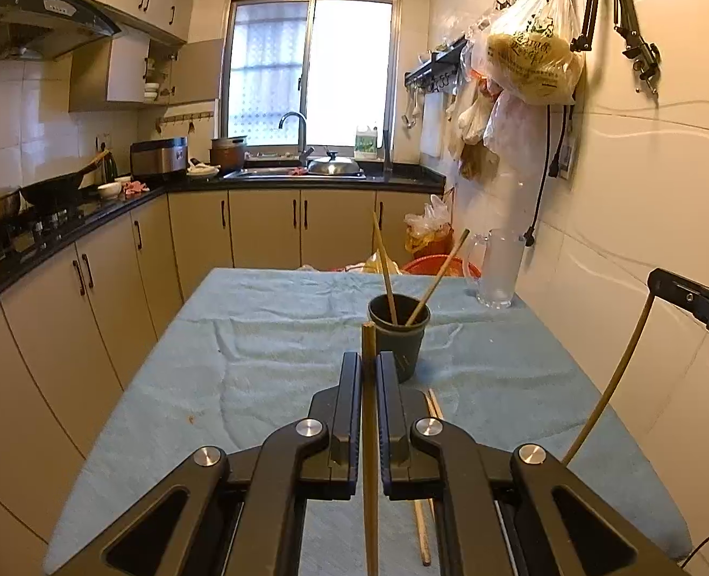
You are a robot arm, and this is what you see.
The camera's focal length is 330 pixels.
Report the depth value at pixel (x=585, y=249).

Approximately 60.3 cm.

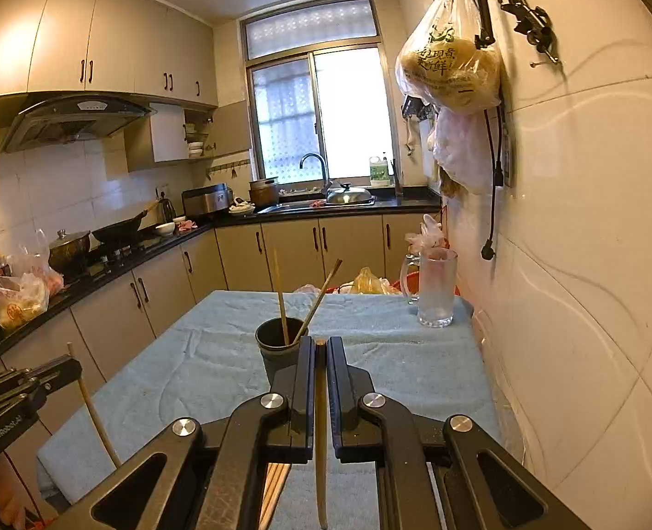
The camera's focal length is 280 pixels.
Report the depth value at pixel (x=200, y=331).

Approximately 61.4 cm.

